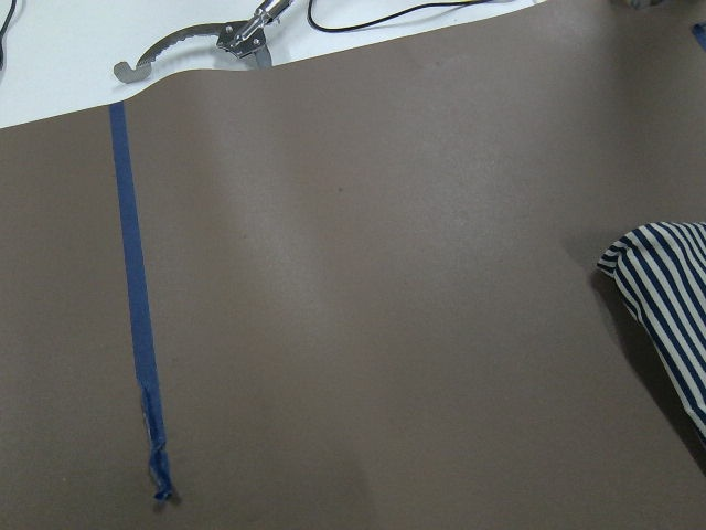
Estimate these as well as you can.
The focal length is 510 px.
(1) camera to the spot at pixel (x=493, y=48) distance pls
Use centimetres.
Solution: Looks like 35.7 cm.
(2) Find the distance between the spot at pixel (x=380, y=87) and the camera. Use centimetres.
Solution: I'd say 34.1 cm.
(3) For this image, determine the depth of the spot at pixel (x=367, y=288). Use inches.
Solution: The depth is 10.6 in.
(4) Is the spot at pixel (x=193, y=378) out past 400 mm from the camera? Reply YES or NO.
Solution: NO.
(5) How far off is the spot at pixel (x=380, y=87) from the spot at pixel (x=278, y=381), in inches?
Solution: 8.1 in or so.
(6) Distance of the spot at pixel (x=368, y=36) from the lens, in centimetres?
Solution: It's 53.3 cm away.
